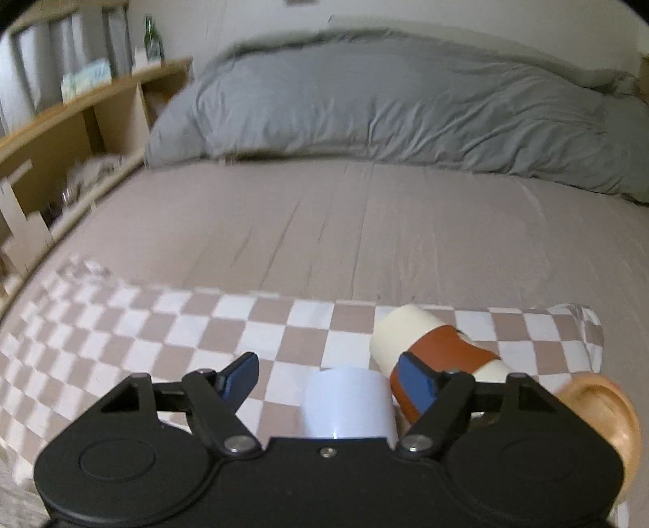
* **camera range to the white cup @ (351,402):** 6 in.
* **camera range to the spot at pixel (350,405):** 6 in.
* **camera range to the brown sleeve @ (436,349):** 7 in.
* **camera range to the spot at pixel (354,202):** 23 in.
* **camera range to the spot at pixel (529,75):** 25 in.
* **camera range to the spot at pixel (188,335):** 11 in.
